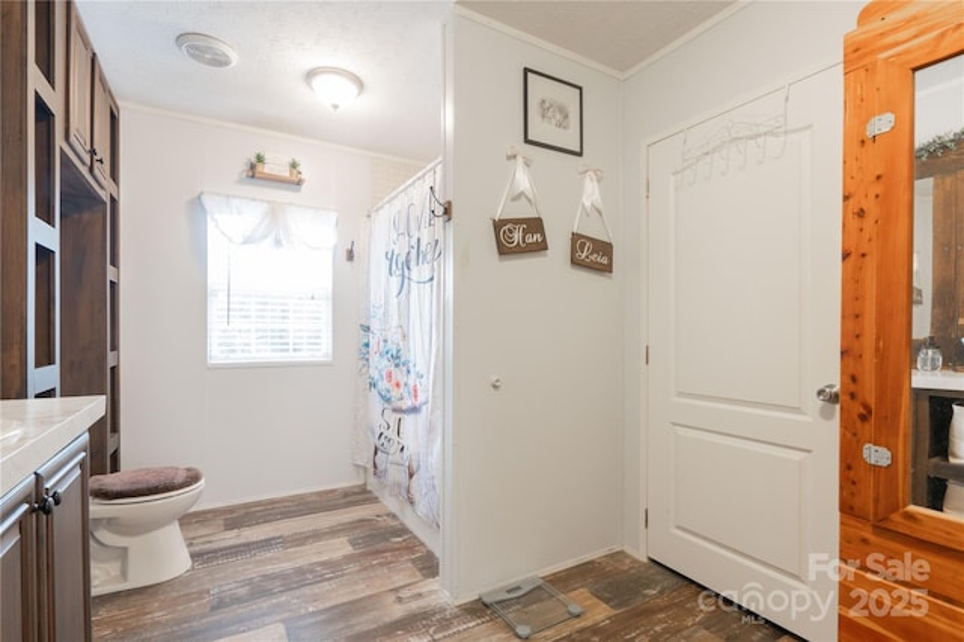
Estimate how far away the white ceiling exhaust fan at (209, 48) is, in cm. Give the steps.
Edges: (175, 39), (237, 60)
Physical size ~ 31.6 cm
Size in the image = sqrt((237 - 175)**2 + (60 - 39)**2) = 65 px
Focal length ~ 460 px
Distance from the camera = focal length * physical size / size in the image = 460 * 31.6 / 65 = 223.6 cm
